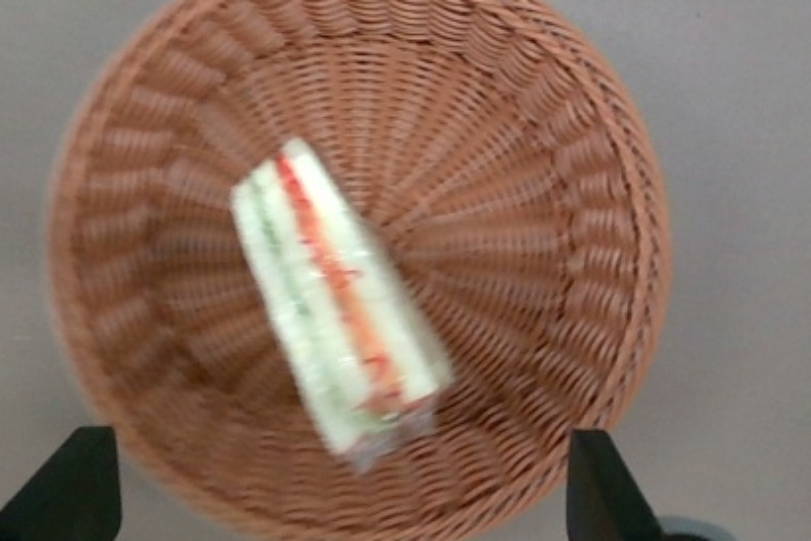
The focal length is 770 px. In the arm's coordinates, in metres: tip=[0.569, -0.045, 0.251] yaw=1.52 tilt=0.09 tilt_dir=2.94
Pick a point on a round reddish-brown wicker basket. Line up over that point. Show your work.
Round reddish-brown wicker basket: pixel (464, 115)
Going straight down, the gripper lands at: (370, 293)
Offset right in the picture ≈ 0.047 m
Offset up in the picture ≈ 0.075 m
Picture right, in the arm's axes = (cos(yaw), sin(yaw)) = (cos(1.52), sin(1.52)) = (0.051, 0.999)
Picture up, in the arm's axes = (-sin(yaw), cos(yaw)) = (-0.999, 0.051)
Move = offset right × picture right + offset up × picture up = 0.047 × (0.051, 0.999) + 0.075 × (-0.999, 0.051) = (-0.073, 0.051) m
Goal = tip + move = (0.569, -0.045) + (-0.073, 0.051) = (0.496, 0.006) m
Distance to move = √((-0.073)² + 0.051²) = 0.089 m
Lined up already (within 0.02 m)? 0.089 ≥ 0.02, so no
